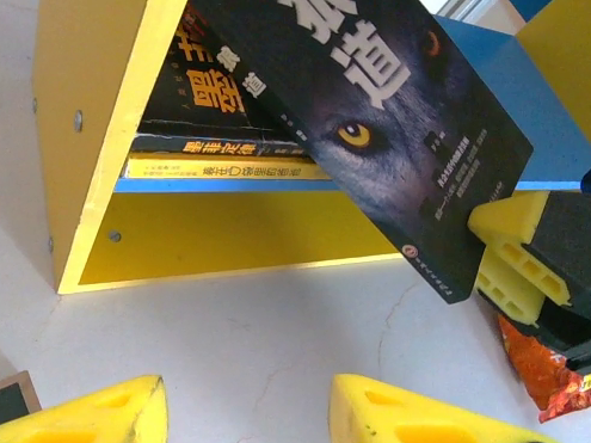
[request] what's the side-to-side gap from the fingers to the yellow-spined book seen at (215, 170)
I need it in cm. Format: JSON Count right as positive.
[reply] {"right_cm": -1.5}
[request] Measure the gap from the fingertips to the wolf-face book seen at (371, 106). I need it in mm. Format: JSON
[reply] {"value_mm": 198}
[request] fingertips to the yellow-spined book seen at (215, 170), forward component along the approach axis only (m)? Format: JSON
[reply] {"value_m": 0.150}
